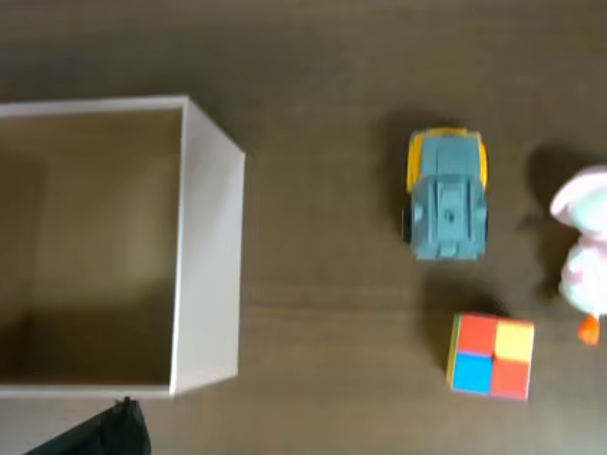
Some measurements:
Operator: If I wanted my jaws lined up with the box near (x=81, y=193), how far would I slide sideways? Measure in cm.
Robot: 26.1cm left.
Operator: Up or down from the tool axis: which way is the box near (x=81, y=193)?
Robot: Down.
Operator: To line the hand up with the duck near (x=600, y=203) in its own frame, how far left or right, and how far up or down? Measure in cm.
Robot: 15.9cm right / 3.0cm down.
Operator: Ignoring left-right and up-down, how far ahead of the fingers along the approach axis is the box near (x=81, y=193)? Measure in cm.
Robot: 32.4cm.
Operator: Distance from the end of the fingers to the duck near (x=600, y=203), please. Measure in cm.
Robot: 29.0cm.
